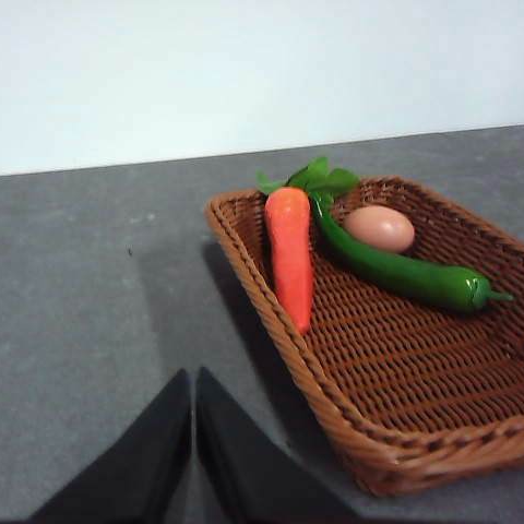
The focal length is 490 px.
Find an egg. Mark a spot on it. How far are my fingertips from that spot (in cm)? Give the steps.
Where the fingertips would meet: at (197, 381), depth ≈ 12.3 cm
Egg: at (378, 226), depth ≈ 41.1 cm
Ahead = object depth - fingertip depth = 41.1 - 12.3 = 28.8 cm
Right of the fingertips ≈ 15.1 cm
Down from the fingertips ≈ -6.0 cm
Straight-line distance = √(ahead² + right² + down²) = √(28.8² + 15.1² + (-6.0)²) = 33.1 cm
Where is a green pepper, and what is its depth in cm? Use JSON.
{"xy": [453, 288], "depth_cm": 33.6}
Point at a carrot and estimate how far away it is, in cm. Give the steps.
Location: (288, 202)
Edge pixels: (272, 261), (310, 259)
Apparent span = √((310 - 272)² + (261 - 259)²) = 38 px
Real span ≈ 2.9 cm
Depth = focal length × real span / apparent span = 490 × 2.9 / 38 = 37.4 cm
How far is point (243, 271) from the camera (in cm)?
32.4
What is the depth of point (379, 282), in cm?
38.3
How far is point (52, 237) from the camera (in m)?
0.529
